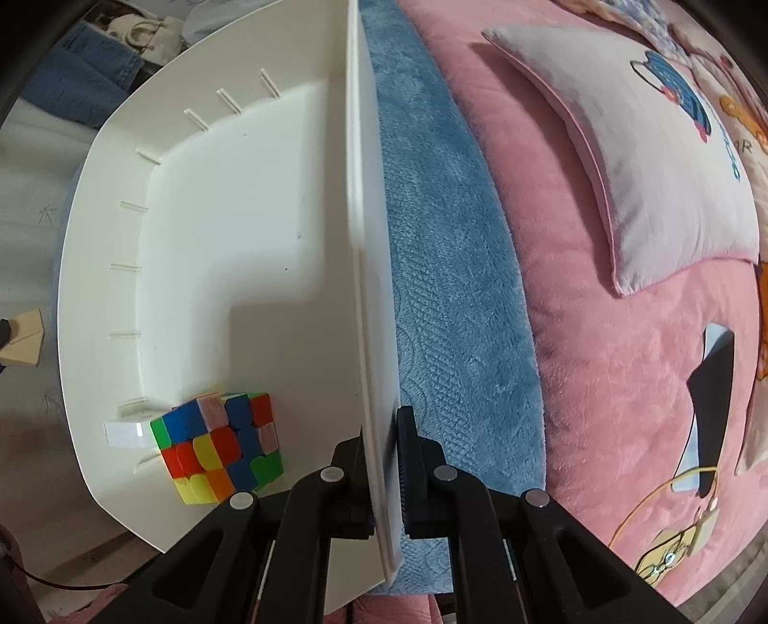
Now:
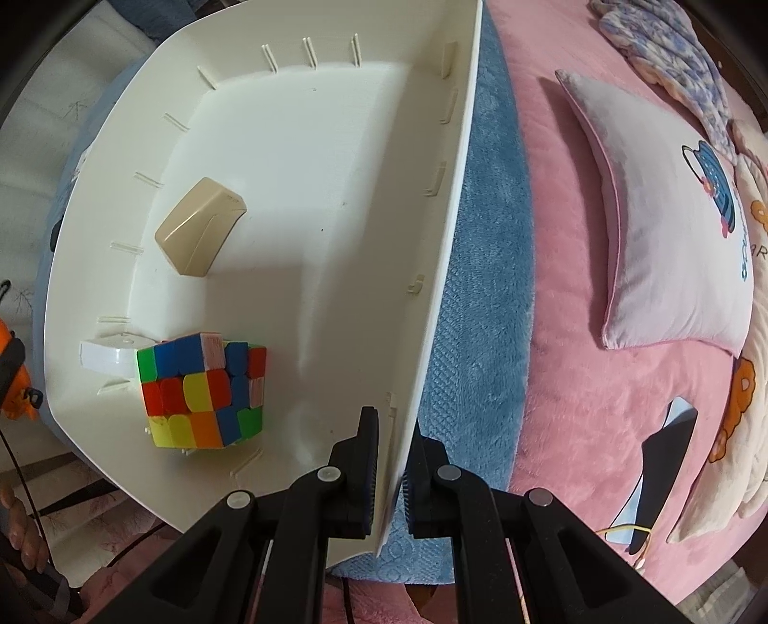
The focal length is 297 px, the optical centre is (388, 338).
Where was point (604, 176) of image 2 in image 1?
[565, 119]
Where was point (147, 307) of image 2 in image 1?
[157, 383]
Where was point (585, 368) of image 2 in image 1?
[607, 323]
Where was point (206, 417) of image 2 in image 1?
[219, 474]
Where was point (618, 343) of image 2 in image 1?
[633, 287]
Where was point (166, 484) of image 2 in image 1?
hidden
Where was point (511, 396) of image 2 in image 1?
[521, 382]
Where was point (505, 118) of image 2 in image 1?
[434, 95]
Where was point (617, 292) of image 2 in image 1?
[615, 234]
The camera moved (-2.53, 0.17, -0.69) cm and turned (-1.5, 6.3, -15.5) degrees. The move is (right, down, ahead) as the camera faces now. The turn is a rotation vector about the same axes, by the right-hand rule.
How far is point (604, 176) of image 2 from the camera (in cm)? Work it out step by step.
In image 1: (565, 119)
Lens distortion: too large to triangulate
Depth ≈ 24.7 cm
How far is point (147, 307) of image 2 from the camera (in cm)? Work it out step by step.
In image 1: (157, 383)
Lens distortion: too large to triangulate
Depth ≈ 17.5 cm
